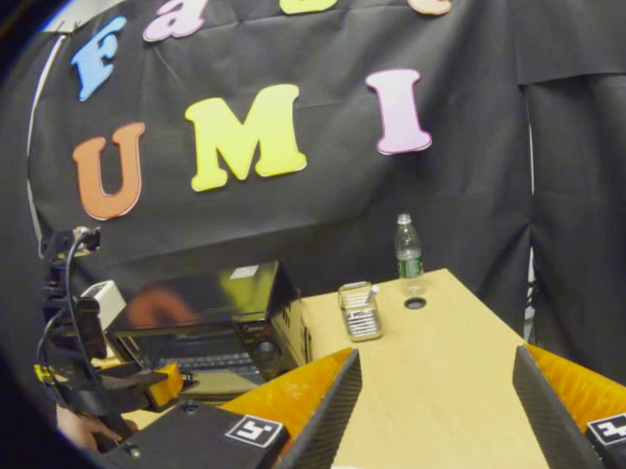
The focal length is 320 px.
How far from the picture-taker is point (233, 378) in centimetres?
49.1

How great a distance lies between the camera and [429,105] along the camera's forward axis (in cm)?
84.5

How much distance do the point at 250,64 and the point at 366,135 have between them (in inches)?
18.62

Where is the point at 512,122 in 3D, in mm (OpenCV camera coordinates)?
(637, -445, 828)

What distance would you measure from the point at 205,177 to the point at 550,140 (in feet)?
3.62

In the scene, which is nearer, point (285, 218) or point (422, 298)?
point (422, 298)

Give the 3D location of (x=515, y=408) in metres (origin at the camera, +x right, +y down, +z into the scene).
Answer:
(0.249, 0.285, 0.301)

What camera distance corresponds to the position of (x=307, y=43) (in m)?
0.83

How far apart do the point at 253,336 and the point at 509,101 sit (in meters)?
1.06

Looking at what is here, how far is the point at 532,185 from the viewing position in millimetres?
880

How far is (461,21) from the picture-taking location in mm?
750

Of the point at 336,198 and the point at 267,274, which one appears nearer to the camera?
the point at 267,274

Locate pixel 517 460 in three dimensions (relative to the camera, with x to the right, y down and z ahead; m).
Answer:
(0.202, 0.323, 0.220)

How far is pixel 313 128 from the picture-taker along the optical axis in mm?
887

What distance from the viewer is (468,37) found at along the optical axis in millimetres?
778

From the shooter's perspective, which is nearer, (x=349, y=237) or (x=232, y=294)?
(x=232, y=294)

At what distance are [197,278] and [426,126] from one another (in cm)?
79.4

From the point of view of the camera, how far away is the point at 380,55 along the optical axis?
836mm

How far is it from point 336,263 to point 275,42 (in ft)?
2.74

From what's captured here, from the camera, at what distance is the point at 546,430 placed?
6.5 centimetres

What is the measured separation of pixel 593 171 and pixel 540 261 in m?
0.45
